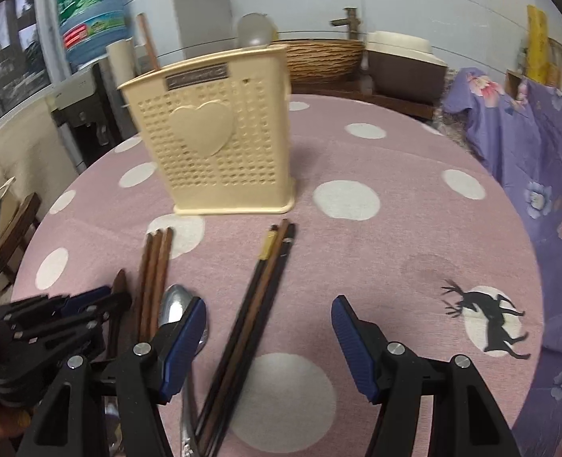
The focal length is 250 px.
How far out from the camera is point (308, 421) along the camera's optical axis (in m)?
0.11

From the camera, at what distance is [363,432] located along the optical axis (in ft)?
0.34

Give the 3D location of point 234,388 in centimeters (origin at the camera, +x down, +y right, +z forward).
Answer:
(9.9, -2.8, 12.7)

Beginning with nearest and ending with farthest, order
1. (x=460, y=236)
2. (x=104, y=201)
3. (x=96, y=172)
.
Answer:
(x=460, y=236) → (x=104, y=201) → (x=96, y=172)

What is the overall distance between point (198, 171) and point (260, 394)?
19.3cm

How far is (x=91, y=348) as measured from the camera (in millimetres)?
94

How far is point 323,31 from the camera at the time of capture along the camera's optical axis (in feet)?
2.57

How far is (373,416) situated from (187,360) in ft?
0.39

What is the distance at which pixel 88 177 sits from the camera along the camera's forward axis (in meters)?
0.38

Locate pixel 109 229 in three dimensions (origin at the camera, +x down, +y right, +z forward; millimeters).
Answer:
(-1, -213, 253)

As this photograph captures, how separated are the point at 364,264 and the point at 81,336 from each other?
0.675 feet

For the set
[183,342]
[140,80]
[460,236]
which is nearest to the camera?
[183,342]

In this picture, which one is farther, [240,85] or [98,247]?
[98,247]

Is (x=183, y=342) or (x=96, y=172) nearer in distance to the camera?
(x=183, y=342)

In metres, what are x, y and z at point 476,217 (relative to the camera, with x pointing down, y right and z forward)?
(-0.015, 0.229, 0.220)

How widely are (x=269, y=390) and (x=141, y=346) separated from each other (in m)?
0.09

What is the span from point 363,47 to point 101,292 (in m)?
0.87

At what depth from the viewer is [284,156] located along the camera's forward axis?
205 millimetres

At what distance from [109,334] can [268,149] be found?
20.3 centimetres

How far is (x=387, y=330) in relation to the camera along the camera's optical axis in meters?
0.15

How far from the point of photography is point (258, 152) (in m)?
0.20

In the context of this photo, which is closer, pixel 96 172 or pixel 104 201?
pixel 104 201

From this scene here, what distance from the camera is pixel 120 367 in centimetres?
5.7
